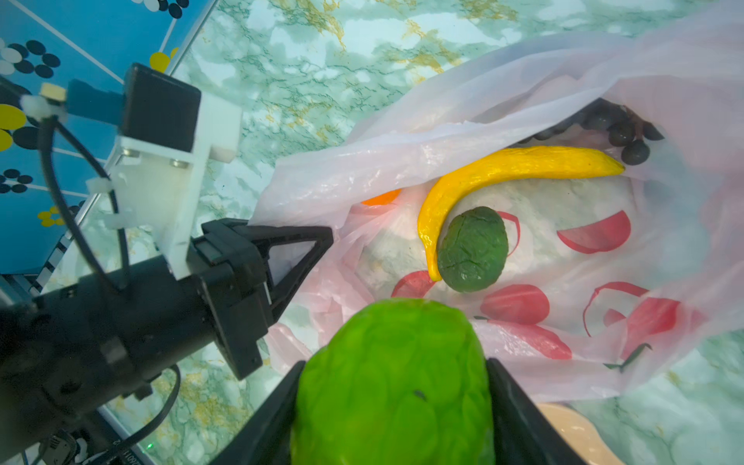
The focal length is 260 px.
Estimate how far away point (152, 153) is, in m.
0.125
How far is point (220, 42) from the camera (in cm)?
33.5
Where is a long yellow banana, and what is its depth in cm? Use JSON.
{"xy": [503, 169], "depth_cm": 23.3}
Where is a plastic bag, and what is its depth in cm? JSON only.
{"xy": [443, 136], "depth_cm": 13.8}
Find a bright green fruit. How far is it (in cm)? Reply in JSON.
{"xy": [390, 406], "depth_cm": 6.3}
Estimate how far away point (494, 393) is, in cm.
7.8
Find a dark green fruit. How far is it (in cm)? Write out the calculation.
Pixel: (473, 249)
Edge pixels: (438, 255), (508, 243)
Span in the image = √((508 - 438)² + (255 - 243)²) = 71 px
Actual span ≈ 5.8 cm
Distance from the camera = focal length · actual span / span in the image = 260 · 5.8 / 71 = 21.2 cm
